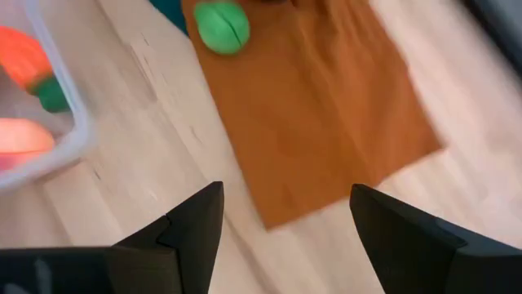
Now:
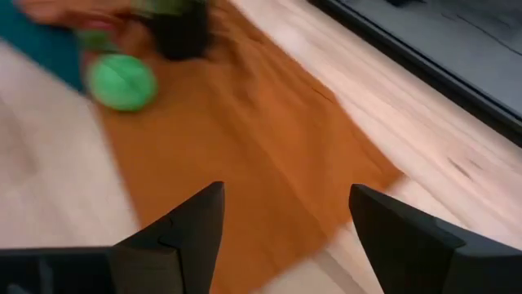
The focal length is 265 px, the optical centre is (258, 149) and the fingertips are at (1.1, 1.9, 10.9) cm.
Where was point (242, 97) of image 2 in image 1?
[323, 51]
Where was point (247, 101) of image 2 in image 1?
[327, 56]
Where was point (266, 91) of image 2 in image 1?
[345, 49]
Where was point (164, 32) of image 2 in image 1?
out of view
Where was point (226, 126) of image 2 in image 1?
[306, 80]
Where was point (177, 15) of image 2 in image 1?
out of view
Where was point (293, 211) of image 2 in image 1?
[351, 164]
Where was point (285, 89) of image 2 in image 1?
[362, 47]
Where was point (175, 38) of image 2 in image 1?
out of view
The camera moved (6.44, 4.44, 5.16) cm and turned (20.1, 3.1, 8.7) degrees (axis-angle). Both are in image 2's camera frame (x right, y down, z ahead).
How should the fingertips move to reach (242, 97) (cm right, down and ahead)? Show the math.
Match in image 1: (323, 51)
Lens distortion: small
Without the rotation = (323, 51) rotated by (-20.1, -3.1, -8.7) degrees = (297, 141)
Parallax in x = 297 - 242 = 55 px
Pixels from centre = 297 - 258 = 39 px
Depth = (focal length × move right - pixels from centre × move ahead) / parallax = (265 × 6.44 - 39 × 5.16) / 55 = (1706.6 - 201.24) / 55 = 1505.36 / 55 = 27.4 cm
Right of the camera = (x - centre x) × depth / focal length = (242 - 258) × 27.4 / 265 = -1.7 cm
Down from the camera = (y - centre y) × depth / focal length = (97 - 149) × 27.4 / 265 = -5.4 cm
Offset = (right, down, depth) - fingertips = (-1.7, -5.4, 27.4) - (1.1, 1.9, 10.9) = (-2.8, -7.3, 16.5) cm
Would closing now pinch that exact spot? no
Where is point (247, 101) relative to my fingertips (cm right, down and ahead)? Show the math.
Match in image 1: (327, 56)
Lens distortion: small
Without the rotation = (327, 56) rotated by (-20.1, -3.1, -8.7) degrees = (301, 145)
Parallax in x = 301 - 247 = 54 px
Pixels from centre = 301 - 258 = 43 px
Depth = (focal length × move right - pixels from centre × move ahead) / parallax = (265 × 6.44 - 43 × 5.16) / 54 = (1706.6 - 221.88) / 54 = 1484.72 / 54 = 27.5 cm
Right of the camera = (x - centre x) × depth / focal length = (247 - 258) × 27.5 / 265 = -1.1 cm
Down from the camera = (y - centre y) × depth / focal length = (101 - 149) × 27.5 / 265 = -5.0 cm
Offset = (right, down, depth) - fingertips = (-1.1, -5.0, 27.5) - (1.1, 1.9, 10.9) = (-2.2, -6.9, 16.6) cm
Would closing now pinch that exact spot? no
